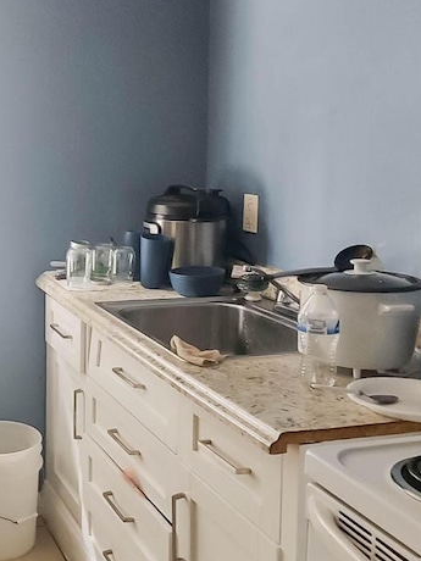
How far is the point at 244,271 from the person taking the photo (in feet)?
9.99

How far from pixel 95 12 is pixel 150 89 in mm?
315

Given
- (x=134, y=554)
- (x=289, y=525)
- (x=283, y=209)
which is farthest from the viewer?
(x=283, y=209)

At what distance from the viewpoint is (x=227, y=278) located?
317 cm

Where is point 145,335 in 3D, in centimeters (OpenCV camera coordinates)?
(-16, 14, 240)

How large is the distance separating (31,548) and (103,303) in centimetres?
97

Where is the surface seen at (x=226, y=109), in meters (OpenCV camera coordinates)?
(0.05, -0.59, 3.38)

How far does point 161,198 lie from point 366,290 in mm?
1348

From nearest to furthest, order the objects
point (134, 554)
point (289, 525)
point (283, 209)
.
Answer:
point (289, 525) → point (134, 554) → point (283, 209)

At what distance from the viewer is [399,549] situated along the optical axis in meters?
1.27

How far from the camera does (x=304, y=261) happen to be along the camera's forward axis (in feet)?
9.42

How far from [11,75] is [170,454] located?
1647 mm

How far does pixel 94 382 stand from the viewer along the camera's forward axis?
9.05 feet

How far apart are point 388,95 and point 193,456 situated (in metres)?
1.02

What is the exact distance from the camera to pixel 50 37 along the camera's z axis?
3.30m

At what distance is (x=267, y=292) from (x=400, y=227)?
62 centimetres

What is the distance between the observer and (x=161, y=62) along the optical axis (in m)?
3.45

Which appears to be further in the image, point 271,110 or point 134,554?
point 271,110

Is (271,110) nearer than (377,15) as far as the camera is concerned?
No

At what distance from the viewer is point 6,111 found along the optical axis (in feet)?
10.8

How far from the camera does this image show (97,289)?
9.94 feet

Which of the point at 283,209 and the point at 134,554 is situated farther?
the point at 283,209

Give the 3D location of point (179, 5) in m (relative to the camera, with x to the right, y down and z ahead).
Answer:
(-0.11, -0.95, 3.45)
